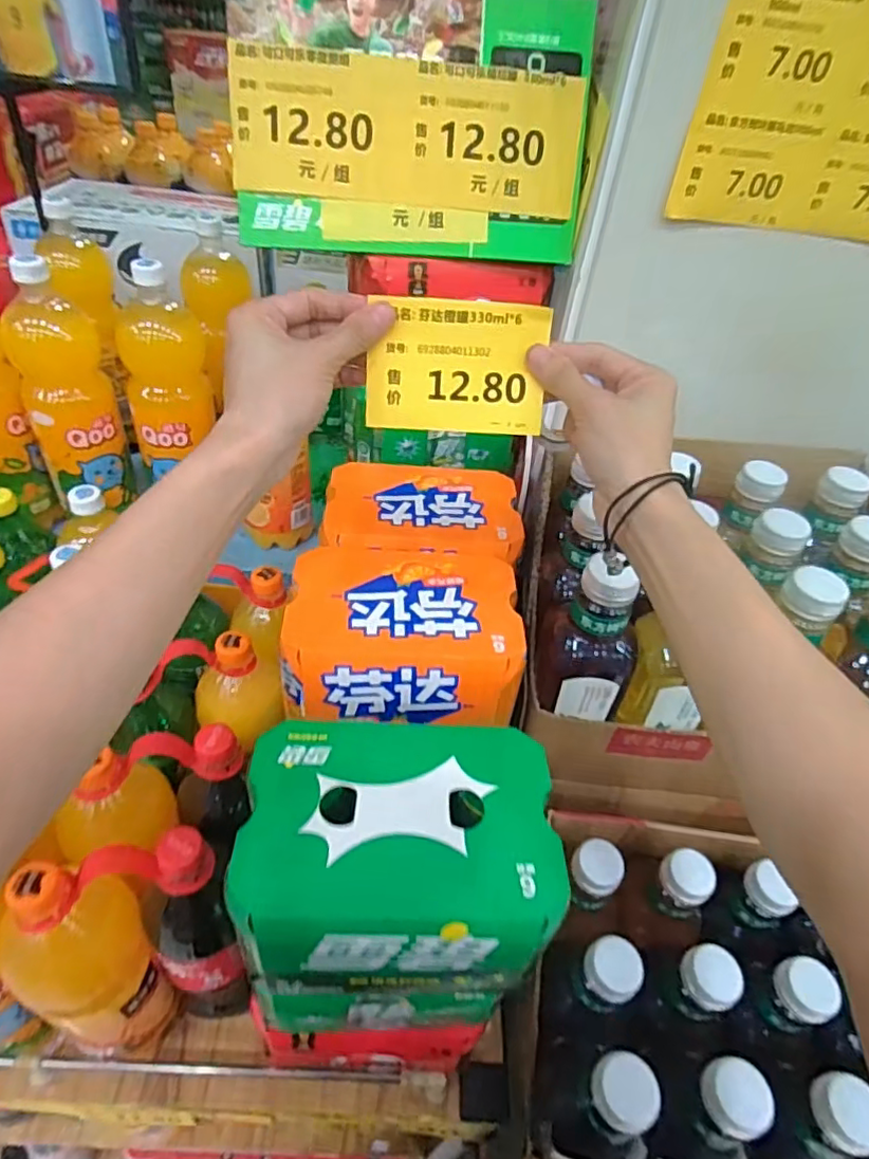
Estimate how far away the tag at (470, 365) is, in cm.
36.4
